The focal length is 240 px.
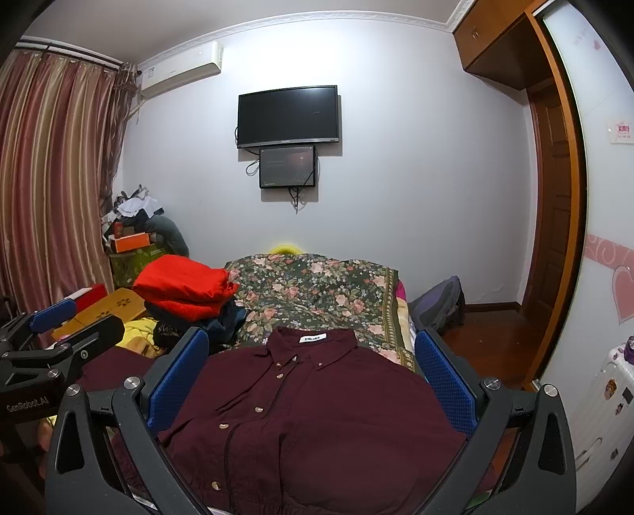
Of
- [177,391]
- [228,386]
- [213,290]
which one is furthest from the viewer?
[213,290]

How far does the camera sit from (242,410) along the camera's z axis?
0.320 metres

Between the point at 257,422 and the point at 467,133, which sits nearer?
the point at 257,422

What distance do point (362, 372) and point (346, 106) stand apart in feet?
5.411

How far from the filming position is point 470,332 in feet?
4.635

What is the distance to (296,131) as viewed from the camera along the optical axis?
146.6cm

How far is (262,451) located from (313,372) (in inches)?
8.38

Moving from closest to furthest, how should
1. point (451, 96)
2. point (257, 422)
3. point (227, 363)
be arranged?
point (257, 422) < point (227, 363) < point (451, 96)

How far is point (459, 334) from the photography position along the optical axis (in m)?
1.416

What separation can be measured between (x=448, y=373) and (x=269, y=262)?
3.247 ft

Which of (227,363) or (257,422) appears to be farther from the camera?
(227,363)

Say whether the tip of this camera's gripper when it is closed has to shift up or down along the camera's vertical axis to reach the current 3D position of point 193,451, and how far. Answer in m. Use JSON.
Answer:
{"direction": "down", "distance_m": 0.191}

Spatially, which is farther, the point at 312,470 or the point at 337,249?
the point at 337,249

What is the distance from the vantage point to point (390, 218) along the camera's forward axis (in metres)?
1.607

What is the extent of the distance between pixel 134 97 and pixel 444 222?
2.994 m

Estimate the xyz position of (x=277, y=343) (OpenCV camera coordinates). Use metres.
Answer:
(-0.068, 0.173, 0.494)

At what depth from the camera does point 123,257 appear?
1.431m

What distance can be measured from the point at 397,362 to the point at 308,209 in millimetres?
1351

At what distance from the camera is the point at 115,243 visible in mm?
1336

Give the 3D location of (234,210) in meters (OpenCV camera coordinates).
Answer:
(-0.554, -0.384, 1.725)

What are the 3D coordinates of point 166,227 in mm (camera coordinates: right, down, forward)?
(-1088, -263, 1612)

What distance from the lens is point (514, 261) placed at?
1531 mm

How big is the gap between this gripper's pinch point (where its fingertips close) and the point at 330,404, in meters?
0.262

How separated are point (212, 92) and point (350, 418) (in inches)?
84.30

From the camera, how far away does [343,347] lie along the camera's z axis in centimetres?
46.9

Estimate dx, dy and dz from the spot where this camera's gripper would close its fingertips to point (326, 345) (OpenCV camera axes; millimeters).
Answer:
(35, 136, 352)

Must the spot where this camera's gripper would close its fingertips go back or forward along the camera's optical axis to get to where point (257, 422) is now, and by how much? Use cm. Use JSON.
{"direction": "forward", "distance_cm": 11.2}
